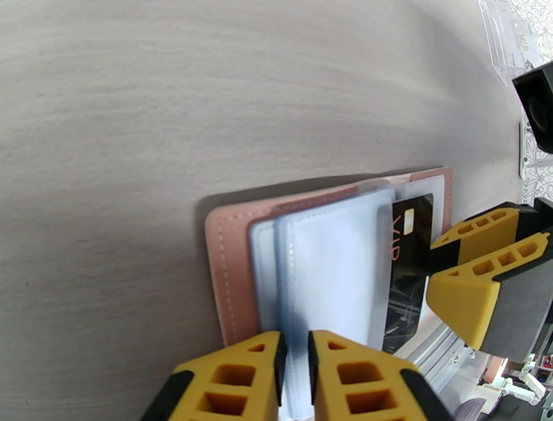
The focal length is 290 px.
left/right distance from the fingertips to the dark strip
right by 2.2 inches
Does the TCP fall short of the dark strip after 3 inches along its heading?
no
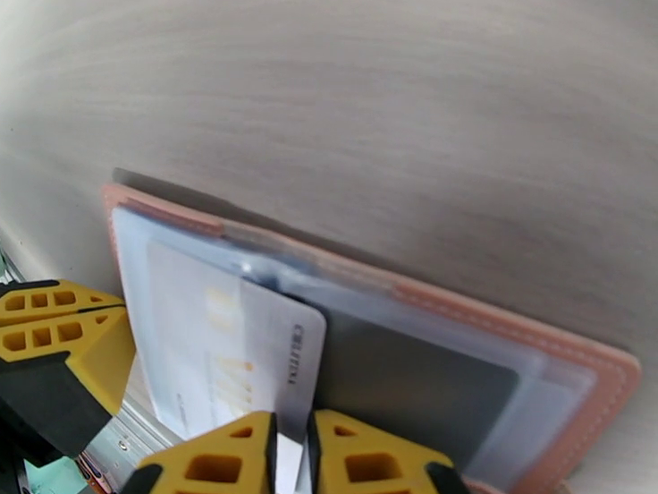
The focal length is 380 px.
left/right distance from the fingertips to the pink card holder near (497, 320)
right by 1.4 inches
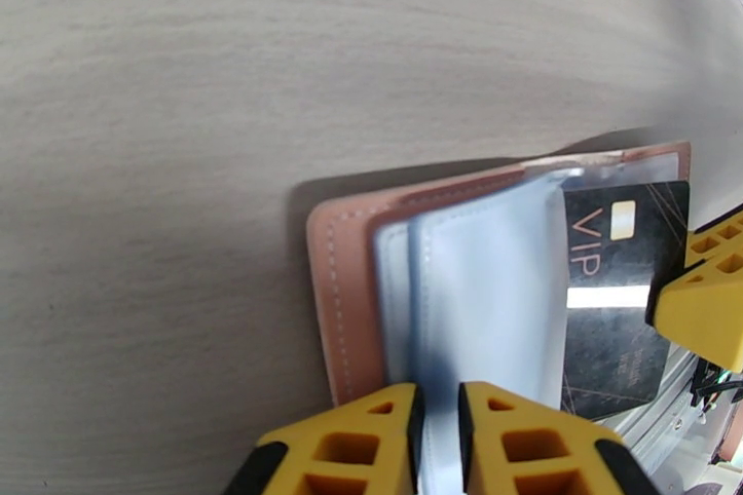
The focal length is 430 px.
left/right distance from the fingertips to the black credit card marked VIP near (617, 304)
right by 2.2 inches
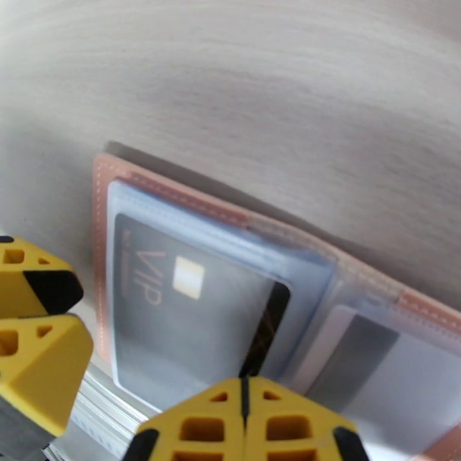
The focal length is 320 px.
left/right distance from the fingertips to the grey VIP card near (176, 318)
left by 1.1 inches
